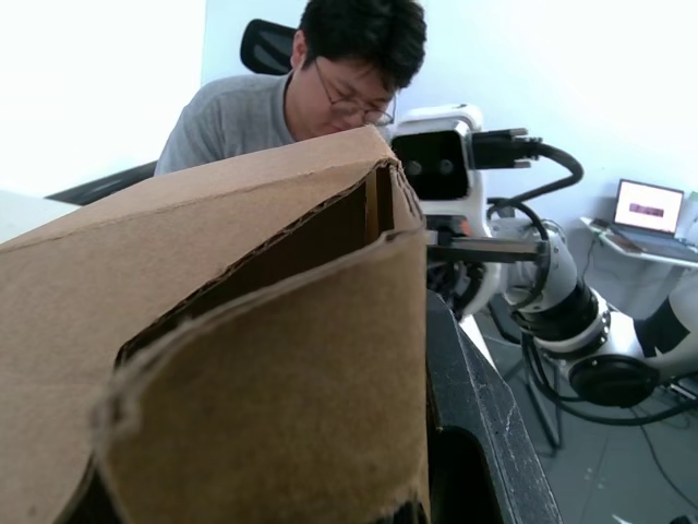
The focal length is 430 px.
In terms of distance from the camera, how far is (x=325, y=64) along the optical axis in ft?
2.314

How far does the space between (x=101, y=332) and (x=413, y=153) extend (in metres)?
0.184

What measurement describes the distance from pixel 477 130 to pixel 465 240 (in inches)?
2.20

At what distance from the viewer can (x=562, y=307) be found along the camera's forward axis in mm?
330

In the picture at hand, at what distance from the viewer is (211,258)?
63mm

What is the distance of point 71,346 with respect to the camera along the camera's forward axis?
0.200ft

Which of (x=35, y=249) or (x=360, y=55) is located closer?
(x=35, y=249)

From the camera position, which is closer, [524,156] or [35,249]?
[35,249]

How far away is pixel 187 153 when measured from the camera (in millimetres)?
833

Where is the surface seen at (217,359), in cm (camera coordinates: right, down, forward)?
(-1.6, 1.2, 5.1)

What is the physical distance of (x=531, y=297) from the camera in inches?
12.73

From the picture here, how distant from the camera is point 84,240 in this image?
77 millimetres

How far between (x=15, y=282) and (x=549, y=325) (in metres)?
0.345

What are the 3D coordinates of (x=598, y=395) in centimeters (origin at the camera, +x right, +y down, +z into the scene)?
(20.6, 11.0, 35.0)

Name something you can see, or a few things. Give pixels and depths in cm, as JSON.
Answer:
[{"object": "person", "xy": [296, 82], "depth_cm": 76.2}]

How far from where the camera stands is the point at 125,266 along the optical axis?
6.7 cm

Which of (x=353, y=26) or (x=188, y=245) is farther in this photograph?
(x=353, y=26)
